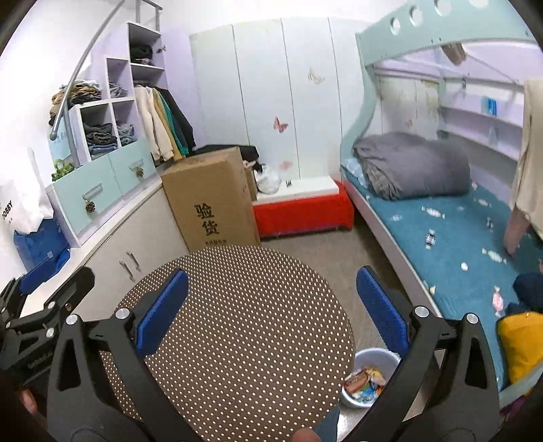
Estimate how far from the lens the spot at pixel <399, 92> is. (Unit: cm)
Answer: 139.5 cm.
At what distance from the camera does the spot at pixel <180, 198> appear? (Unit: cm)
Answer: 114.9 cm.
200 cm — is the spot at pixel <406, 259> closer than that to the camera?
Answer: Yes.
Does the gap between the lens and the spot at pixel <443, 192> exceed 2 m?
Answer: No.
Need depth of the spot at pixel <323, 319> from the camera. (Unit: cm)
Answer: 34.4 cm.
